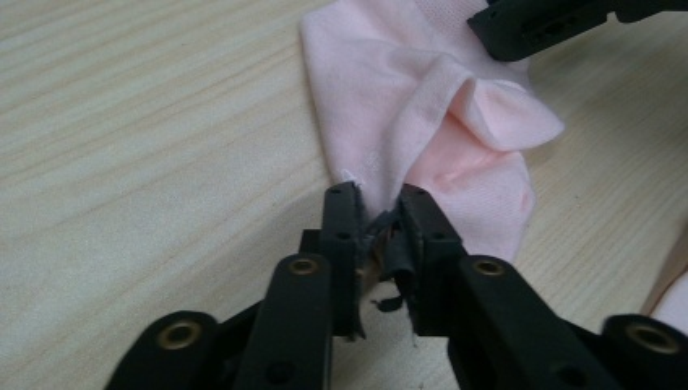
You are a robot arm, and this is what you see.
<question>I'm checking: the spot at (411, 96) further than 7.9 inches from the camera?
A: Yes B: No</question>
<answer>B</answer>
<question>Which is closer to where the photo was taken from, the spot at (383, 285) or the spot at (515, 18)?
A: the spot at (383, 285) B: the spot at (515, 18)</question>
<answer>A</answer>
<question>Tell me the distance from the viewpoint to the sock seen at (406, 104).
A: 3.9 inches B: 2.0 inches</question>
<answer>A</answer>
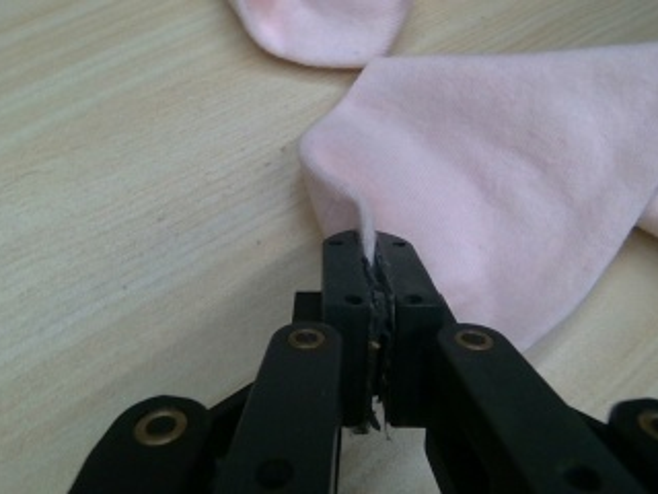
<question>I'm checking: the pink cloth seen at (527, 175) further than 2 inches from the camera?
A: No B: Yes</question>
<answer>B</answer>
<question>Which is closer to where the photo was taken from, the spot at (262, 443) or the spot at (558, 369)?
A: the spot at (262, 443) B: the spot at (558, 369)</question>
<answer>A</answer>
<question>Tell me the distance from the viewpoint to the spot at (38, 215).
A: 1.1 inches B: 4.3 inches C: 0.6 inches D: 2.2 inches</question>
<answer>B</answer>
